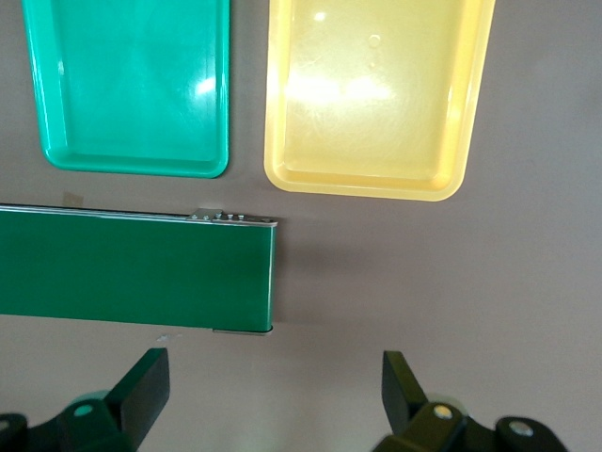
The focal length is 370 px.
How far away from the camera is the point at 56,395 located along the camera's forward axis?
617mm

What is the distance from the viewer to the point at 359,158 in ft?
1.646

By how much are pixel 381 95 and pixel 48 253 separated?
48.6 cm

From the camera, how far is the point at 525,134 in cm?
48.6

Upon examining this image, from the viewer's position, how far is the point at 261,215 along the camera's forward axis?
52.6cm

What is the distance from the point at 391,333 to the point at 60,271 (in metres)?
0.484

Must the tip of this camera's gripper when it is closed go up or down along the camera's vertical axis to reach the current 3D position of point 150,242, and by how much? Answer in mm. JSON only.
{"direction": "up", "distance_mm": 41}

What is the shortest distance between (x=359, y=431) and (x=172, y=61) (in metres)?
0.647

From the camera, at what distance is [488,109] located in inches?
18.87

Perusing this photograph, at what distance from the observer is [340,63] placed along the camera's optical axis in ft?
1.541

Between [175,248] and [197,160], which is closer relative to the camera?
[175,248]

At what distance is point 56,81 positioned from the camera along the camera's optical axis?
480 mm

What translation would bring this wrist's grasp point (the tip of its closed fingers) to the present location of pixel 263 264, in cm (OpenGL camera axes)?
(-4.1, 1.2, -31.2)

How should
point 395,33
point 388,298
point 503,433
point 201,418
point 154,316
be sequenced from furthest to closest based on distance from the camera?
point 201,418 → point 388,298 → point 154,316 → point 395,33 → point 503,433

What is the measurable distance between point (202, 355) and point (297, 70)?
1.500ft

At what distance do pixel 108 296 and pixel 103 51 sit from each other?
32.5 cm

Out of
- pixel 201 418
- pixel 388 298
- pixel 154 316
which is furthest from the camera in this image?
pixel 201 418

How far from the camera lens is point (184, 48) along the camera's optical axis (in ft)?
1.539

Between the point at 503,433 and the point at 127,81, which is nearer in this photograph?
the point at 503,433

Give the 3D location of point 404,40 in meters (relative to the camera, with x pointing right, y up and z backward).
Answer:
(0.129, 0.238, -0.460)

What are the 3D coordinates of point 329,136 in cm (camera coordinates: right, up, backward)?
(3.6, 12.4, -49.5)

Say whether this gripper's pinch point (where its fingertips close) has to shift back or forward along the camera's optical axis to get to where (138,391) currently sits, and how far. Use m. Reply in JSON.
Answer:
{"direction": "back", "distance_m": 0.042}

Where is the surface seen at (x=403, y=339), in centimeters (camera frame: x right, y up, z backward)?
(15.7, -17.7, -57.4)

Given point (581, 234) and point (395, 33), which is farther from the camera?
point (581, 234)

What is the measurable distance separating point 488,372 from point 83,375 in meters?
0.671

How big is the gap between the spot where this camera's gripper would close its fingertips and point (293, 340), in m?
0.432

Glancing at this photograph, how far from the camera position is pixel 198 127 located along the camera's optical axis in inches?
19.51
